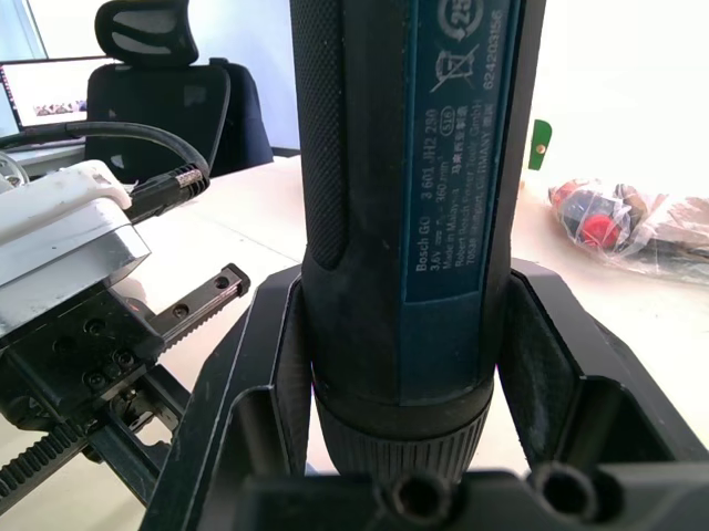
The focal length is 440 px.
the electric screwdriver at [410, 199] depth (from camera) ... 61 mm
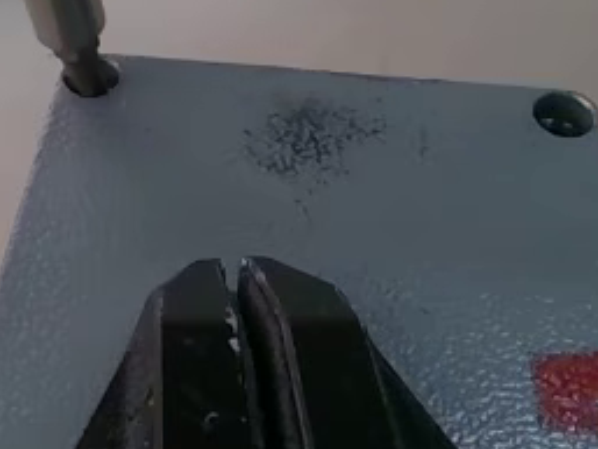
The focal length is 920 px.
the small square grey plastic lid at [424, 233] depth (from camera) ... 116 mm
